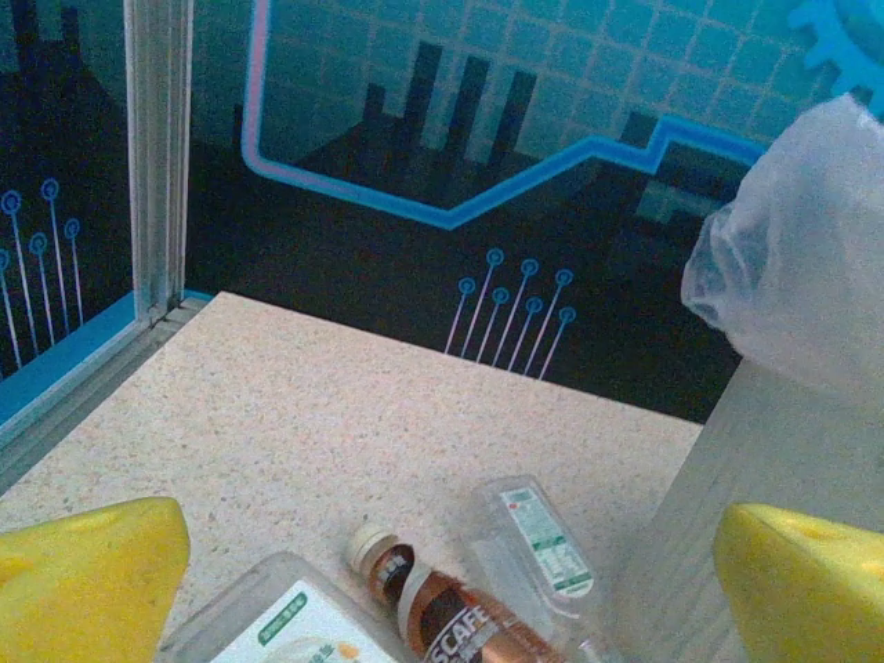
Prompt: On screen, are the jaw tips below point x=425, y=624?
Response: no

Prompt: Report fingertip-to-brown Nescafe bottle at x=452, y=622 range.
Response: 8.8 inches

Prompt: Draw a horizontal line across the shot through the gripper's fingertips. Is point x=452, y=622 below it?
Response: yes

